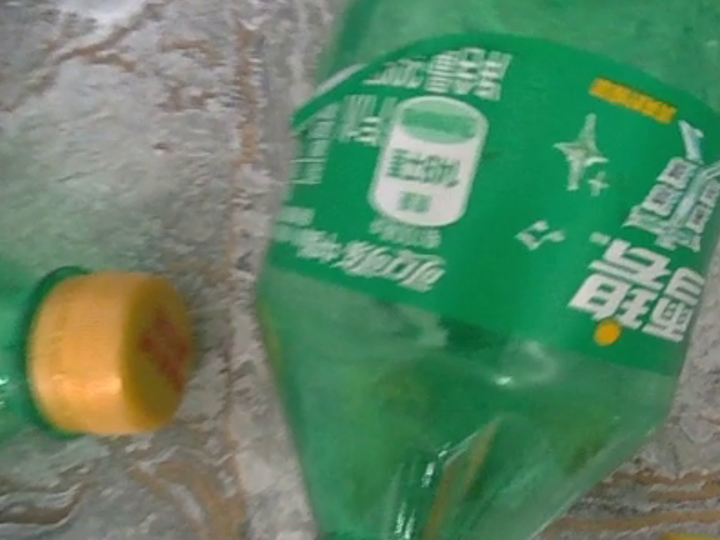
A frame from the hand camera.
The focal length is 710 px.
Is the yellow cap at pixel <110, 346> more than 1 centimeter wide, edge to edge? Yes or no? Yes.
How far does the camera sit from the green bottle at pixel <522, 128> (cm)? 7.4 centimeters.
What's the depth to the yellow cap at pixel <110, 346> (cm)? Roughly 11.8 centimeters.
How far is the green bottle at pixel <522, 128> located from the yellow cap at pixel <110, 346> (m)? About 0.081 meters apart.
